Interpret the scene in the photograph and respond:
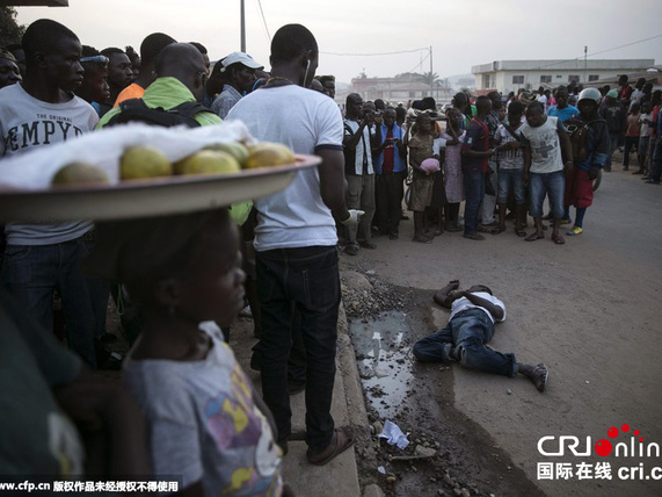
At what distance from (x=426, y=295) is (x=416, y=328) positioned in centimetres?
75

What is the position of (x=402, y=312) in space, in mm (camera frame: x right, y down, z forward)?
(741, 663, 5089)

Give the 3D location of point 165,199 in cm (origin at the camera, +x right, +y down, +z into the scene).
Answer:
(-28, -8, 84)

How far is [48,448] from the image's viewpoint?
860 mm

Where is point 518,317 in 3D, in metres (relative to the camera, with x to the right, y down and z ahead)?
(1.83, 0.67, 4.83)

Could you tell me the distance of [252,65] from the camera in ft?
14.3

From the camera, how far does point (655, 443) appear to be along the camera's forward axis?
3.13 m

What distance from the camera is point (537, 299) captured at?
525 cm

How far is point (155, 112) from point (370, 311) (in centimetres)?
334

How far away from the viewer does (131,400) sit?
1.04 metres

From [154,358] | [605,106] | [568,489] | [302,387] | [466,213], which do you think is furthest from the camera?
[605,106]

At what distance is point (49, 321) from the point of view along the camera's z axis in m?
2.55

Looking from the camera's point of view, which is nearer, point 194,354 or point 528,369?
point 194,354

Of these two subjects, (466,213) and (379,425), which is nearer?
(379,425)

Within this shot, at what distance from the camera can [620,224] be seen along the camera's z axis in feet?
26.0

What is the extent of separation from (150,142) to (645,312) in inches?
209

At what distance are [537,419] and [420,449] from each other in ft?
2.95

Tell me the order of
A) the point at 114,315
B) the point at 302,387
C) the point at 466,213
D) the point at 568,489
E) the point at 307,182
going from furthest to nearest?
the point at 466,213, the point at 114,315, the point at 302,387, the point at 568,489, the point at 307,182

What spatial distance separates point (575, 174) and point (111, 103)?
616cm

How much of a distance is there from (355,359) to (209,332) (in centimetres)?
286

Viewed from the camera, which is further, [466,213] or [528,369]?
[466,213]

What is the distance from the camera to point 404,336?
15.2ft

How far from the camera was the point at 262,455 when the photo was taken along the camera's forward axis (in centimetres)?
126
